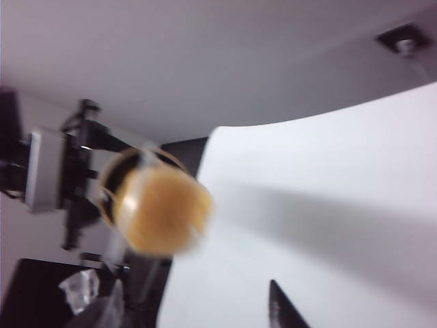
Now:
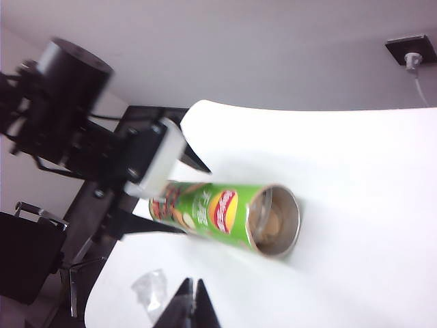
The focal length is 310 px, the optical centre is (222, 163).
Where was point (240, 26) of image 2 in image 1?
[242, 54]
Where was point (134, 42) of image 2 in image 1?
[154, 88]
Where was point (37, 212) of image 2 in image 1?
[98, 259]
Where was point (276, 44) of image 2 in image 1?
[278, 61]
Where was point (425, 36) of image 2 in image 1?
[412, 23]
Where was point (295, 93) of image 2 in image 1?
[308, 100]
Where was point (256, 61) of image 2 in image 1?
[264, 79]
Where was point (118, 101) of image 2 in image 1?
[148, 141]
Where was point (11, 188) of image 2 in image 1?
hidden
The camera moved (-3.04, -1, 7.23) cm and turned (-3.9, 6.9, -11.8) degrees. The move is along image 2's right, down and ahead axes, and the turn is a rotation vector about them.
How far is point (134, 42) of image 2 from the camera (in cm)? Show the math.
Same point in image 1: (154, 88)
Lens distortion: small
Corrected for the turn = (154, 88) rotated by (3.9, -6.9, 11.8) degrees = (132, 46)
Disparity in y = 46 − 42 = 4 px, too small to triangulate
Depth ≈ 153.8 cm
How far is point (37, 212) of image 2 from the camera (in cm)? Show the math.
Same point in image 1: (98, 259)
Lens distortion: small
Corrected for the turn = (98, 259) rotated by (3.9, -6.9, 11.8) degrees = (39, 209)
Disparity in y = 209 − 212 = -3 px, too small to triangulate
Depth ≈ 226.2 cm
